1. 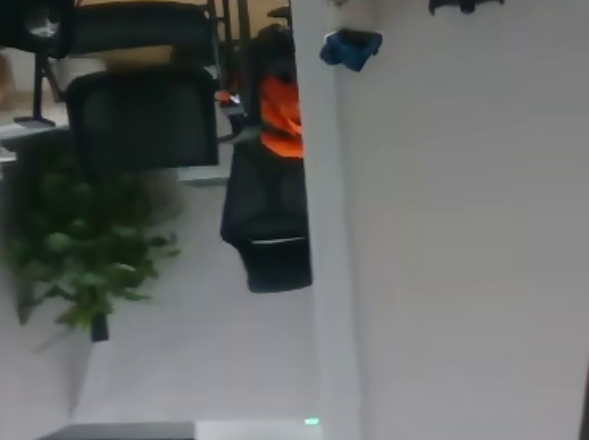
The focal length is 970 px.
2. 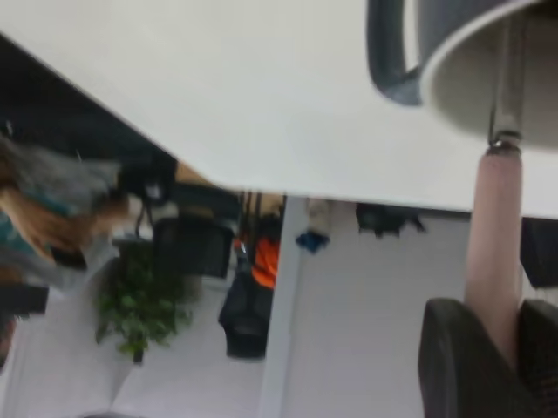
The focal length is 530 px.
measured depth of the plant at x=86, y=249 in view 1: 4.2 m.
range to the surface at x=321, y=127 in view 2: 0.4 m.
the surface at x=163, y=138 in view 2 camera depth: 0.5 m.
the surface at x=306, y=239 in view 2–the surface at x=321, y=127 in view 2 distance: 1.0 m.
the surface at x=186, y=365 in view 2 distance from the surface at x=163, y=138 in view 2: 3.7 m.
